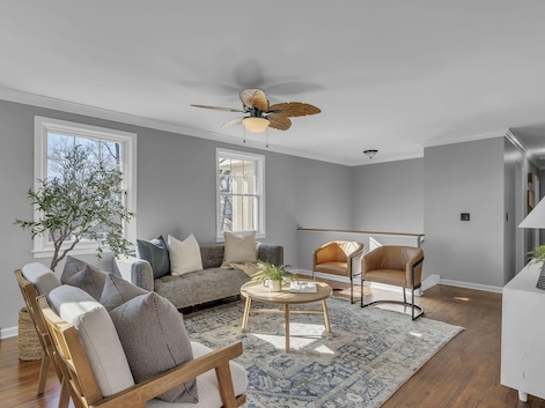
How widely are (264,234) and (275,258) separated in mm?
1187

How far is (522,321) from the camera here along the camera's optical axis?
2.08m

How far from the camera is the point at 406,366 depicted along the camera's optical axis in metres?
2.60

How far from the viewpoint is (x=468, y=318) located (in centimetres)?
379

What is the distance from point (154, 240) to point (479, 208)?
478 cm

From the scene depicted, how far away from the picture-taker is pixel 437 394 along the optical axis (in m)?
2.22

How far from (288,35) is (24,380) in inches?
125

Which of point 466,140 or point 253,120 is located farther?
point 466,140

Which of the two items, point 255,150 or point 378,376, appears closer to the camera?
point 378,376

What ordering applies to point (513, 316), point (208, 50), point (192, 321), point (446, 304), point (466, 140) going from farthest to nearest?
point (466, 140) > point (446, 304) > point (192, 321) > point (208, 50) > point (513, 316)

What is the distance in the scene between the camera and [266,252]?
486 cm

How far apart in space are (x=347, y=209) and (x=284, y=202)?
231cm

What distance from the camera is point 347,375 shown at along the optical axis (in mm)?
2464

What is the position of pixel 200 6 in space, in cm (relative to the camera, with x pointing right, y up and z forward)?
(-43, 118, 203)

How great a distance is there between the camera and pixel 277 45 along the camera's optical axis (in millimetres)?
2481

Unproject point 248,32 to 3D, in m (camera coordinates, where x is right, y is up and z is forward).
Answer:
(-0.17, 1.17, 2.31)

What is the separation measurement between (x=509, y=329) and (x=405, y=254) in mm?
2232

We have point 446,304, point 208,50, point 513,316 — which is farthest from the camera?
point 446,304

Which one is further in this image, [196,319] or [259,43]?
[196,319]

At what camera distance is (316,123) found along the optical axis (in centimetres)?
463

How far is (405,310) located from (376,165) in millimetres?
4464

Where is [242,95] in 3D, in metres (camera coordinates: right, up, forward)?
(-0.27, 0.96, 2.96)

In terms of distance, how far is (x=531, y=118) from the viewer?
437 cm
